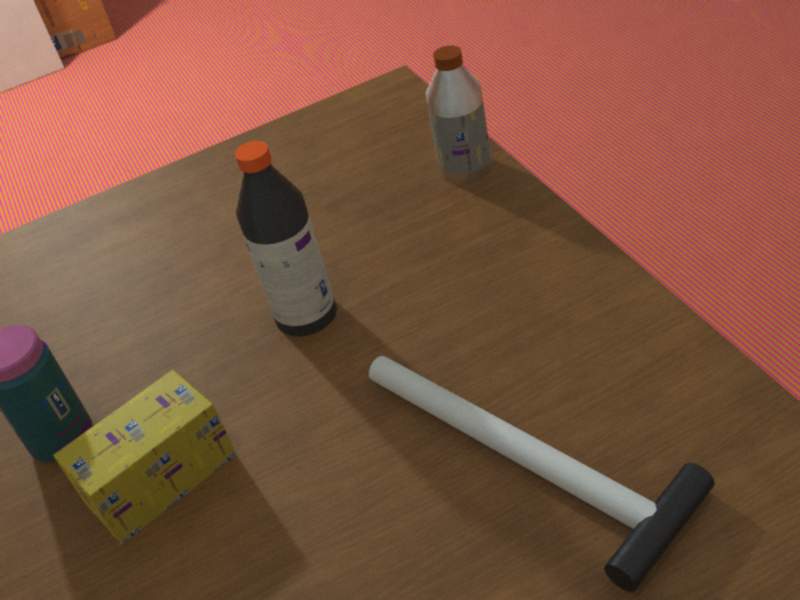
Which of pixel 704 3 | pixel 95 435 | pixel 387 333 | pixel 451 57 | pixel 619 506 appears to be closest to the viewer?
pixel 619 506

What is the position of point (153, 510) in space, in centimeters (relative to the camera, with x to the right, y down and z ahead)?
(-20.9, 17.9, 83.8)

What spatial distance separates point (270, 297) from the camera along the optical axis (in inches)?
37.56

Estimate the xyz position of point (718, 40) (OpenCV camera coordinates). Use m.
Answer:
(0.786, -0.640, 2.436)

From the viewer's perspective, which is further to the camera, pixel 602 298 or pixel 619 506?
pixel 602 298

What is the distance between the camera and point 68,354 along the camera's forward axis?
1.021 m

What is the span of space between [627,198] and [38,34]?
182.2 cm

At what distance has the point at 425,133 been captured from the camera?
1.203 metres

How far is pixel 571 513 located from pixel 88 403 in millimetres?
481

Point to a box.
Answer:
(146, 455)

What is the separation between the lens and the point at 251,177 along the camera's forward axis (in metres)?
0.872

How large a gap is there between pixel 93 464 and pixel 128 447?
0.030 meters

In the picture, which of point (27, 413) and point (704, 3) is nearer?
point (27, 413)

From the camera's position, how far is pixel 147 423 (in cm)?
83.0

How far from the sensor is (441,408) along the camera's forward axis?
849 mm

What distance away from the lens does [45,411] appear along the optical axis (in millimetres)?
868

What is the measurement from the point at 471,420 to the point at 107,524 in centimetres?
31.3

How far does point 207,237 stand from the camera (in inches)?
44.35
